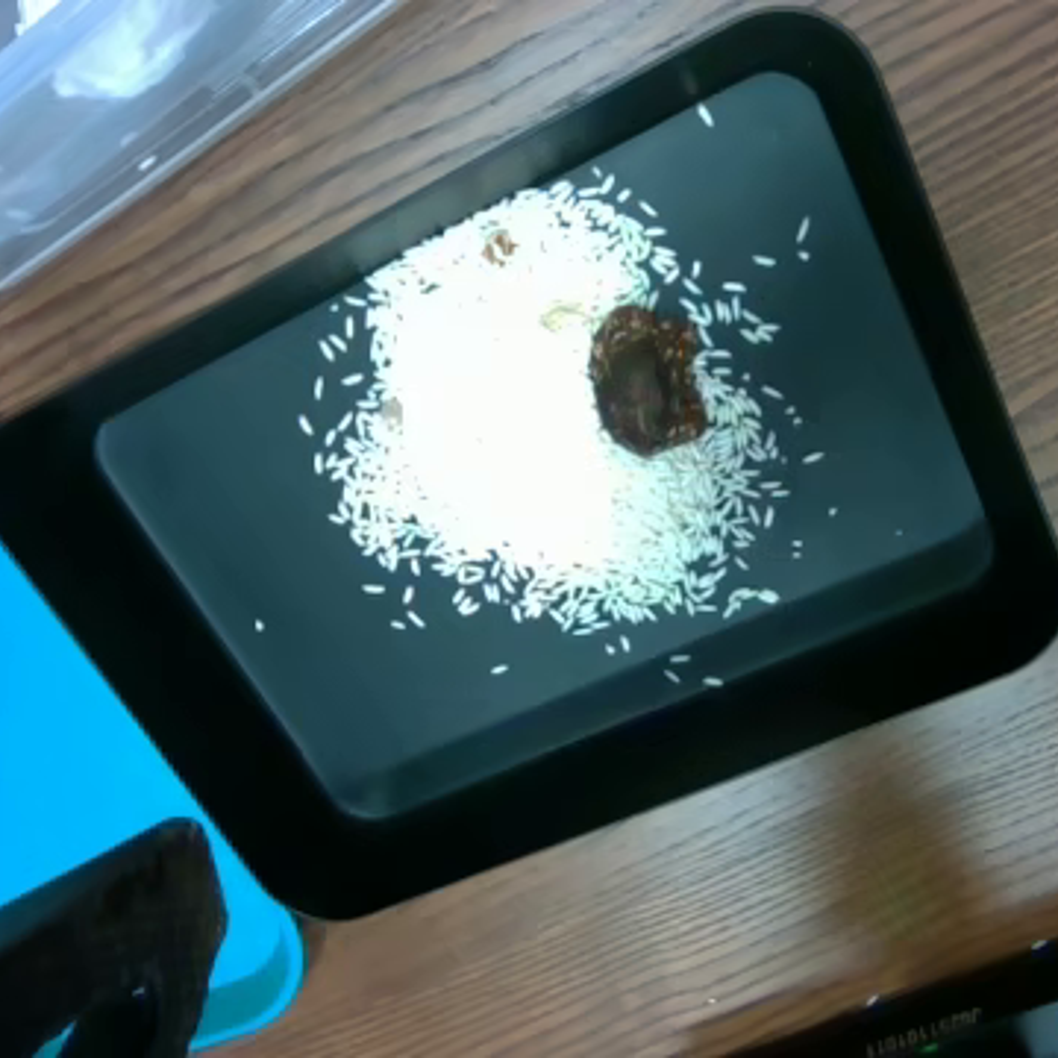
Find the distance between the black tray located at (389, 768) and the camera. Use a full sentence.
The black tray located at (389, 768) sits 13.4 inches from the camera.
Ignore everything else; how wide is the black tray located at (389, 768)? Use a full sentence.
The black tray located at (389, 768) is approximately 7.8 inches in width.
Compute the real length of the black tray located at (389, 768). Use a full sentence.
End to end, the black tray located at (389, 768) spans about 11.0 inches.
